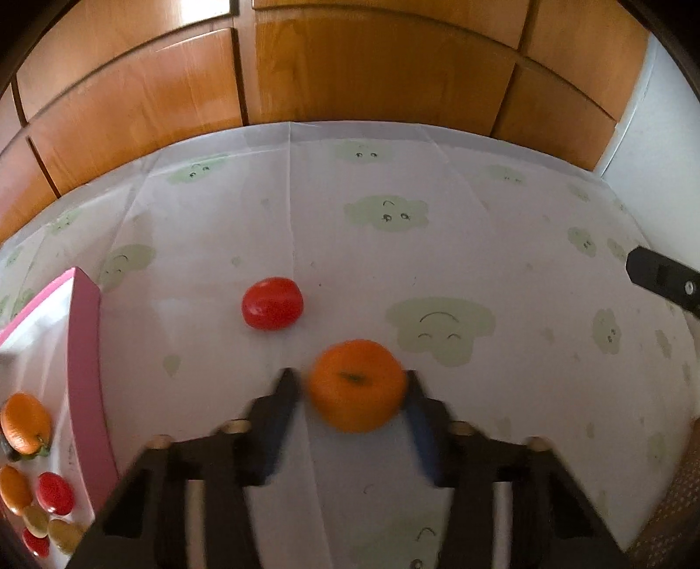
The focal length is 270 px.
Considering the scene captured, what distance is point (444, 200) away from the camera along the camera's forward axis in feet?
0.693

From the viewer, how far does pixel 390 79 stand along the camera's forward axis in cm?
25.7

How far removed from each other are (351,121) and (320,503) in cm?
37.2

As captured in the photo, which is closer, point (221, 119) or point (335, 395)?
point (335, 395)

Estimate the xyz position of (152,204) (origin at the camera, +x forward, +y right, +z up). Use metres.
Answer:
(0.186, -0.180, 0.093)

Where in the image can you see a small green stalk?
[355, 378]

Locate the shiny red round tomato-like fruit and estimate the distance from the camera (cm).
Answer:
(272, 309), 12.4 cm

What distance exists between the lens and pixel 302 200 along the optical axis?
0.633 ft

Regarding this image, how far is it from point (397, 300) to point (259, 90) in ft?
1.029

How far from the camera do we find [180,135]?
25.8 centimetres

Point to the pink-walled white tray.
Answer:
(85,350)

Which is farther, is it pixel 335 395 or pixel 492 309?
pixel 492 309

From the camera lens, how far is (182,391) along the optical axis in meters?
0.115

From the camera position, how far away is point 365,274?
0.534 feet

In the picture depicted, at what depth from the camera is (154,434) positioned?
100mm

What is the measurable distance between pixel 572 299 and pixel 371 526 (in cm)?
22.4

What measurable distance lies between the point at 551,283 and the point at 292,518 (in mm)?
241

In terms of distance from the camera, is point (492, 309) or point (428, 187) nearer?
point (492, 309)

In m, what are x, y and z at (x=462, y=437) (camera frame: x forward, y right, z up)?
(0.071, 0.035, -0.041)

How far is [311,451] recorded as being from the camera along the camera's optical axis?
109mm
